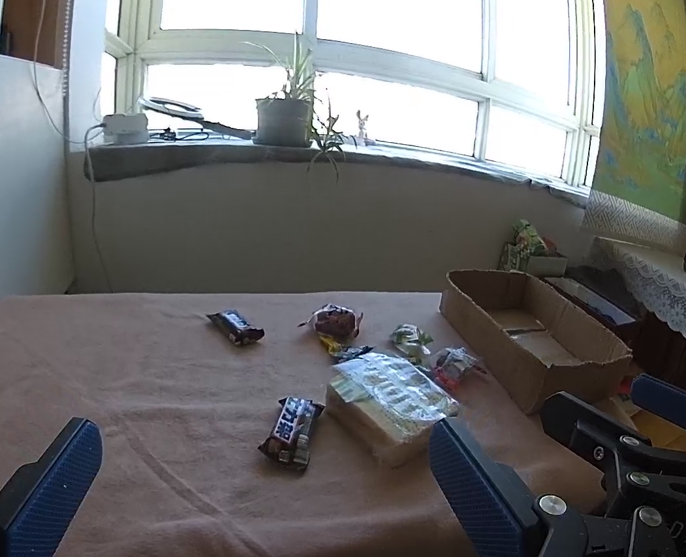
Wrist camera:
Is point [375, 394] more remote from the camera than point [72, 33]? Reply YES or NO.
NO.
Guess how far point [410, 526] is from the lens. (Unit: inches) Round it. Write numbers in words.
Ten inches.
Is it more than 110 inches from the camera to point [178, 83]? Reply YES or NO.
NO.
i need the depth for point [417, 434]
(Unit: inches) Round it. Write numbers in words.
Twelve inches.
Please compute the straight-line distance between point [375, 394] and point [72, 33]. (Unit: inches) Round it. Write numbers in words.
Thirty-nine inches.
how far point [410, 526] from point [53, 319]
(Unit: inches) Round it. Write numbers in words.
Nineteen inches.
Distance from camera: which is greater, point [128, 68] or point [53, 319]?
Point [128, 68].
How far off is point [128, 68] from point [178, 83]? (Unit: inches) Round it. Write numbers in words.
Nine inches.
